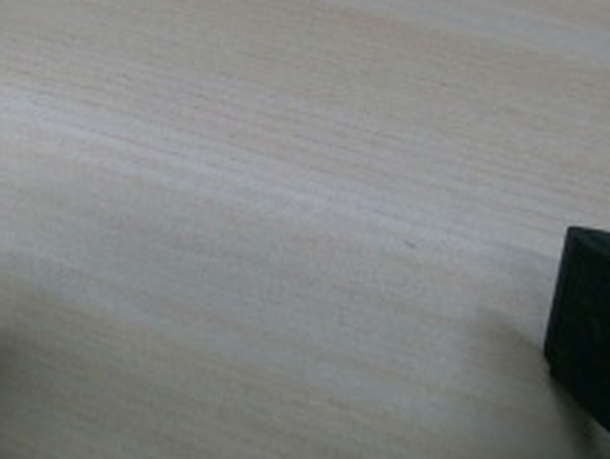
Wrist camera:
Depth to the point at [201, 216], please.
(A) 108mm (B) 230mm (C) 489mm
(A) 108mm
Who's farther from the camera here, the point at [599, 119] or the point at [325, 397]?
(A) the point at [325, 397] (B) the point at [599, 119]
(B) the point at [599, 119]
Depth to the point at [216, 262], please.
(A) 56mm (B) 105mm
(B) 105mm
